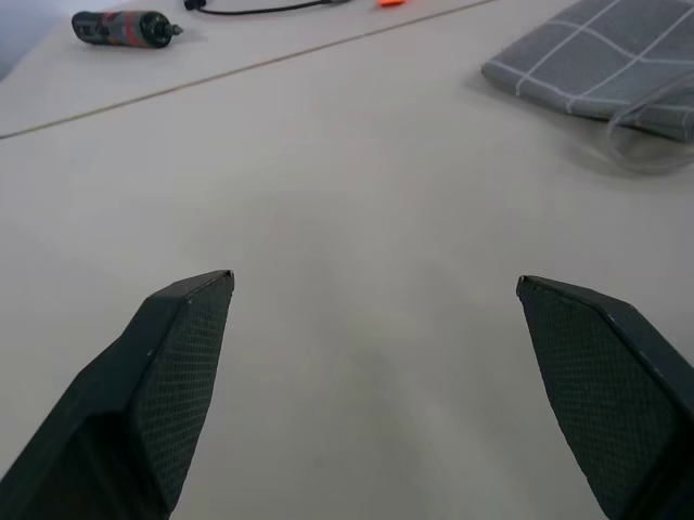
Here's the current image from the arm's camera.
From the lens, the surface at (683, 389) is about 2.2 inches away.
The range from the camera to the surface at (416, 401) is 4.9 inches.
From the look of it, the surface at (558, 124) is 8.4 inches from the camera.
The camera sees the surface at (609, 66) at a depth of 8.7 inches.
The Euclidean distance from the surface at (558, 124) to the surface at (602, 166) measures 1.5 inches.
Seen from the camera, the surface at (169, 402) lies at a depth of 2.6 inches.
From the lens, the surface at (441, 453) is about 4.4 inches away.
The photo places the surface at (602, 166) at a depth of 7.3 inches.
